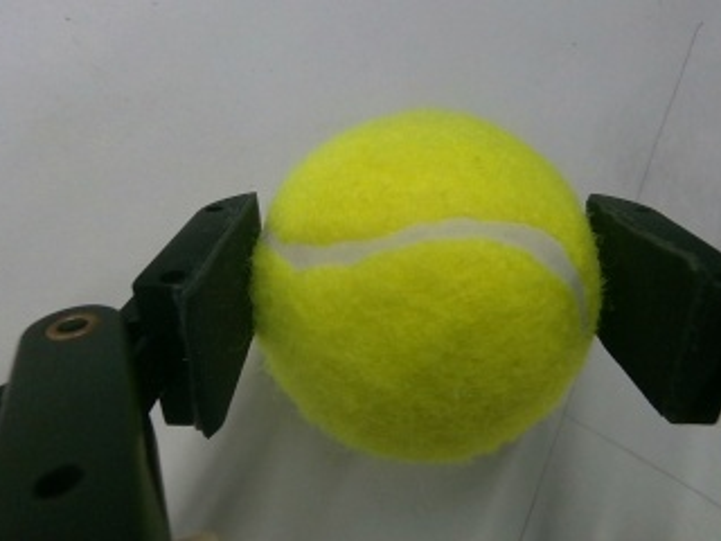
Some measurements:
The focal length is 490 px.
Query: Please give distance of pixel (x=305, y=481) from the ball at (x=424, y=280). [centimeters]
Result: 6.6 centimetres
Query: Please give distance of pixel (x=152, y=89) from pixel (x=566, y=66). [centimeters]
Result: 14.9 centimetres
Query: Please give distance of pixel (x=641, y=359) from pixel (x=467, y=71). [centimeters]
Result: 12.6 centimetres
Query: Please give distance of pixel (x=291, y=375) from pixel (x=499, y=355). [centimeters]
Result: 3.8 centimetres
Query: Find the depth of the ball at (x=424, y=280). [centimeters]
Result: 7.8 centimetres
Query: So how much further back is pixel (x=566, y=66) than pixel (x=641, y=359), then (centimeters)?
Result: 9.8 centimetres
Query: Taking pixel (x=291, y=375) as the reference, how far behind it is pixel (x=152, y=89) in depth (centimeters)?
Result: 6.0 centimetres
